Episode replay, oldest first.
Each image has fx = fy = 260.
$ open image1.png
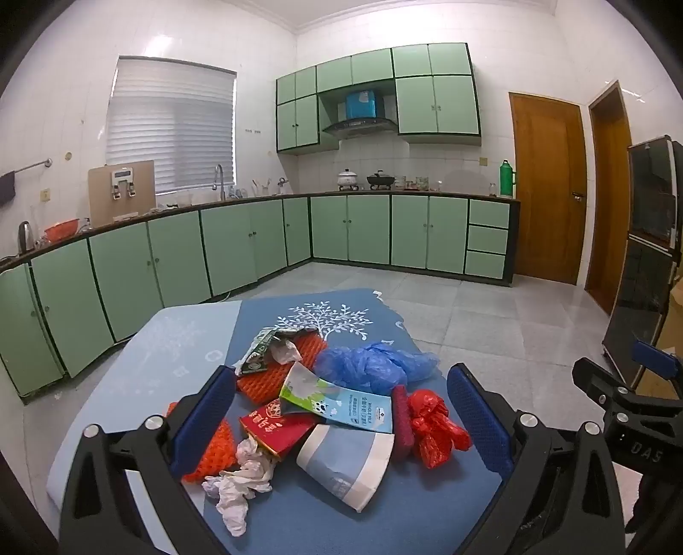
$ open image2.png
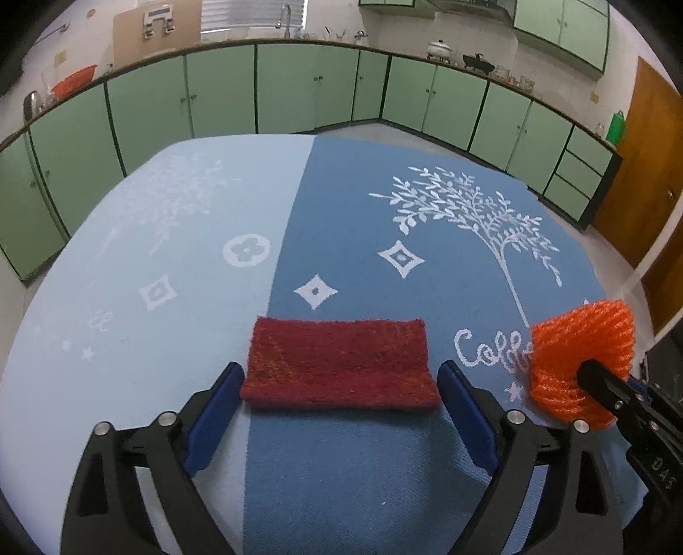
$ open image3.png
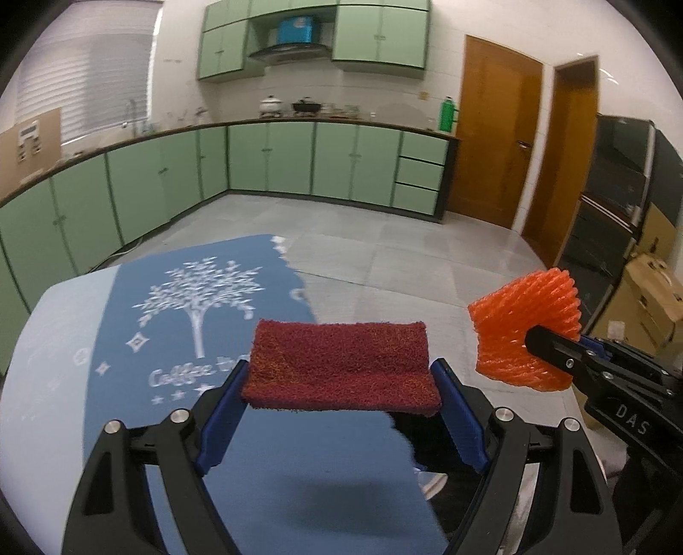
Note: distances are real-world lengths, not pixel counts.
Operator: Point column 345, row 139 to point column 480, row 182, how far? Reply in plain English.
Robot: My estimate is 1.419 m.
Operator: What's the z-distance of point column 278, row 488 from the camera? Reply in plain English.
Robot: Somewhere near 0.158 m.
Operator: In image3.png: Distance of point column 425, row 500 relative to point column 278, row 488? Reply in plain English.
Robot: 0.119 m
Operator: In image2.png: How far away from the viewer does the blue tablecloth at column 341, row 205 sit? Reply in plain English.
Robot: 0.205 m.
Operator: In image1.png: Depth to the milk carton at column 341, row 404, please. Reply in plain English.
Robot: That's 0.251 m.
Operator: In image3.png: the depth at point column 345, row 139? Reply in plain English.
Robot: 1.882 m from the camera.
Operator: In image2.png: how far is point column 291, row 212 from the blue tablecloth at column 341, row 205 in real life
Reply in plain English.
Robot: Around 0.041 m.
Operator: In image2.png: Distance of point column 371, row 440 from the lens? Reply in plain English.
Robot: The depth is 0.099 m.
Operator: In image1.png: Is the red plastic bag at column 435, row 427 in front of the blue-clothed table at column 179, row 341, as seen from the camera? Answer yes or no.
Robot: Yes.
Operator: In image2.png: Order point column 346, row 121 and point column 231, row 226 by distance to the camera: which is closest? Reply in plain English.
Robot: That's point column 231, row 226.
